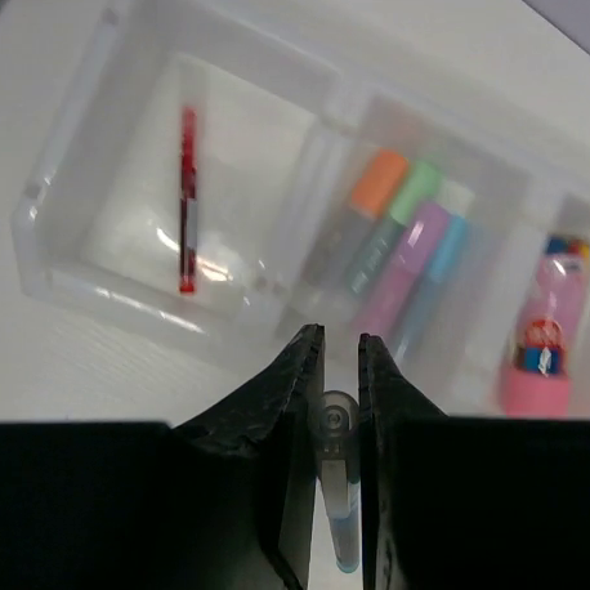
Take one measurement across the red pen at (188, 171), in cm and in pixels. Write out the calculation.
True size ≈ 11.6 cm
Endpoints: (188, 106), (188, 293)
Size in the image = 293 - 106 = 187 px
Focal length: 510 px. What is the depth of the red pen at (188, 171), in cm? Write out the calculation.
Depth = focal length * true size / size in the image = 510 * 11.6 / 187 = 31.6 cm
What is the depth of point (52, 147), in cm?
23.0
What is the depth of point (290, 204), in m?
0.257
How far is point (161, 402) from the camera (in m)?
0.320
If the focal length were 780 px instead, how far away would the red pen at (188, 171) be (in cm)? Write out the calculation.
Depth = focal length * true size / size in the image = 780 * 11.6 / 187 = 48.4 cm
